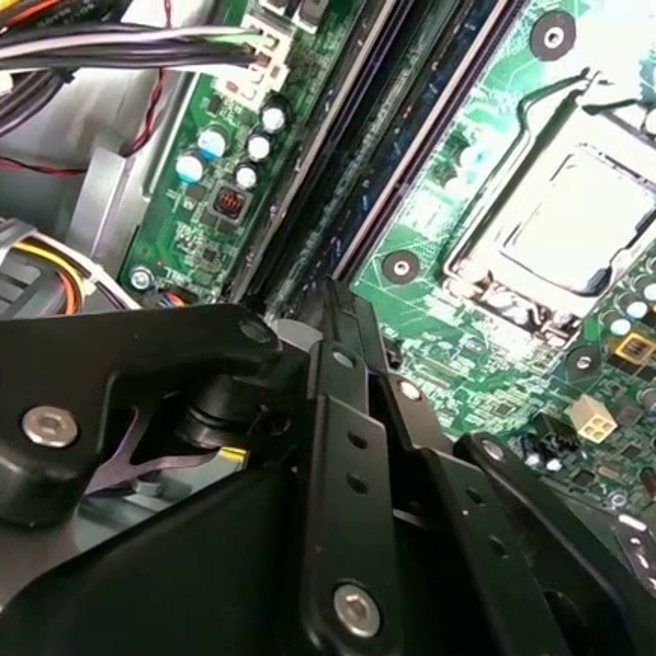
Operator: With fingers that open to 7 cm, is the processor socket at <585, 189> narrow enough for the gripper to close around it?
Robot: yes
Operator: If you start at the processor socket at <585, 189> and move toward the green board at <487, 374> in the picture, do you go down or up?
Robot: down
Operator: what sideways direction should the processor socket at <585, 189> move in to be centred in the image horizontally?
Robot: left
